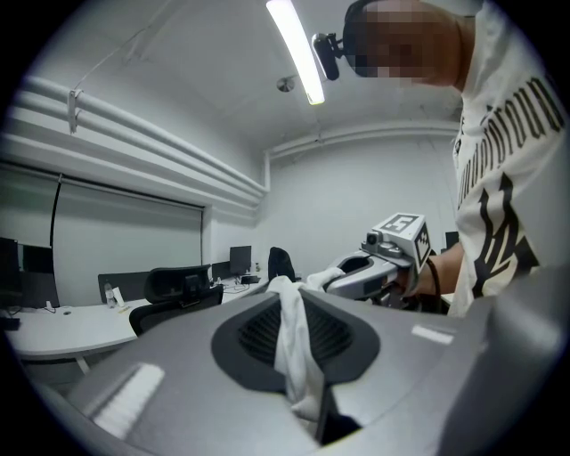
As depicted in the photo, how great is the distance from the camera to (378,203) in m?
1.725

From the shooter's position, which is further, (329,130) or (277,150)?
(277,150)

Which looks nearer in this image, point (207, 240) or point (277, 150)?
point (207, 240)

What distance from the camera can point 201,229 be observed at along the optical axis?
1665 mm

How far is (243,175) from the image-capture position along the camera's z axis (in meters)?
1.461

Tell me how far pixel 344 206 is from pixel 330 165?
2.412ft

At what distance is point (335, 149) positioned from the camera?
2041 millimetres

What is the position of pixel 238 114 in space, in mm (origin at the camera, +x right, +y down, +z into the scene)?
(-718, -1700, 1610)

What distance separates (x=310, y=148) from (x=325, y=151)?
330 millimetres

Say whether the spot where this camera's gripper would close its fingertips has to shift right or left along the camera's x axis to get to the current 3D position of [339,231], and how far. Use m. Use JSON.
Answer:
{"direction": "right", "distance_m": 0.795}

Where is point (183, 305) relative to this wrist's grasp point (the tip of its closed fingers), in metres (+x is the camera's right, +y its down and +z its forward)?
(-0.438, 0.277, 0.323)

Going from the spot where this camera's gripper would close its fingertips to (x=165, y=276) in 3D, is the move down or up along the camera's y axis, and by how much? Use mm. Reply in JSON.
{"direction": "down", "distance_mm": 144}

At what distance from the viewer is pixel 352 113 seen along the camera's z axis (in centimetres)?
160.4

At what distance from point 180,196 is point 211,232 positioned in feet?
1.927

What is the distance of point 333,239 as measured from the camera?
1.952 meters

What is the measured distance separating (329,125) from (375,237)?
97.84 inches

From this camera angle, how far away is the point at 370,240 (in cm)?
22.7

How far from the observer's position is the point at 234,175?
134.6 centimetres

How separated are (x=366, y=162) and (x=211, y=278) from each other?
9.140 ft

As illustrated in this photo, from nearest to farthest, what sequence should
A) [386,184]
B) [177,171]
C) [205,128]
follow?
[177,171]
[205,128]
[386,184]

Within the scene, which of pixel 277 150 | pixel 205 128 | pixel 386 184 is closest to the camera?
pixel 205 128

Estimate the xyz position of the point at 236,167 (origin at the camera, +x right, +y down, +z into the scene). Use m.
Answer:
(-0.787, -0.944, 1.966)

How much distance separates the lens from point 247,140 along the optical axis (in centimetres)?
217.3

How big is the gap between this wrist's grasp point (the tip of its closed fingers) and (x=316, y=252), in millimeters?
2013

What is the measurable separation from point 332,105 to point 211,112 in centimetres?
177.1

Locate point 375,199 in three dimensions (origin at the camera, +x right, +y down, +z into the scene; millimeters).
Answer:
(1317, -401, 1750)

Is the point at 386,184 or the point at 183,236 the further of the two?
the point at 386,184
